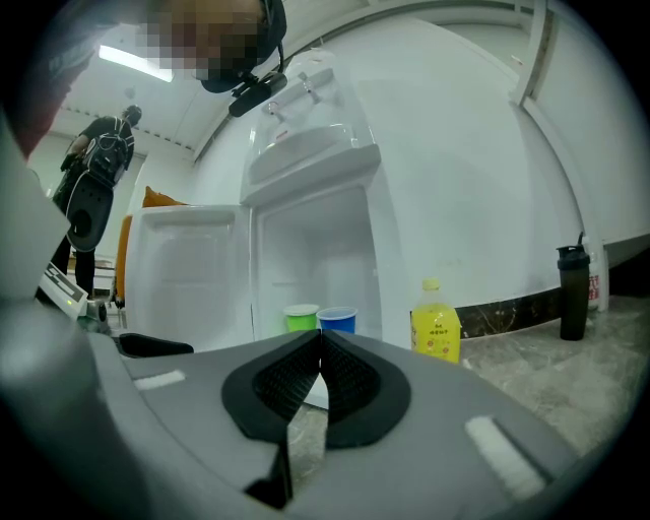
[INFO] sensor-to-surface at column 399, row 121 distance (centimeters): 44
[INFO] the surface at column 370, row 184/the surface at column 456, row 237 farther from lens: surface at column 456, row 237
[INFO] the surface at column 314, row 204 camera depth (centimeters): 28
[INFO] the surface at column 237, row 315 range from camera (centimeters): 27
